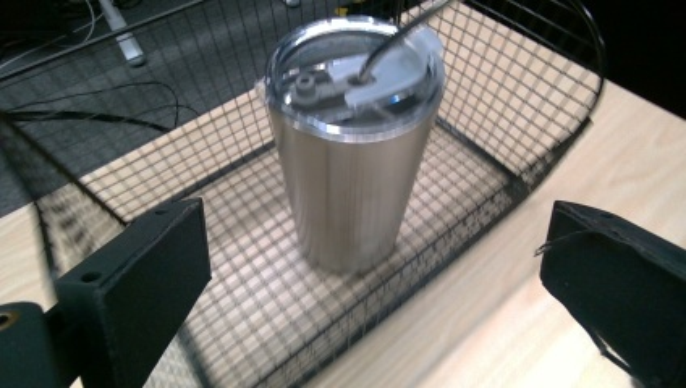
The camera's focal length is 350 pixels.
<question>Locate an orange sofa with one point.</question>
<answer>This photo doesn't show any orange sofa.</answer>
<question>What is the depth value of the steel tumbler in cm? Reply in plain English.</question>
<answer>About 17.4 cm from the camera.</answer>
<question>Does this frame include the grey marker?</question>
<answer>nope</answer>
<question>please estimate depth for the point at x=432, y=94
Answer in cm. Reply in plain English.</question>
<answer>It's 17.8 cm away.</answer>
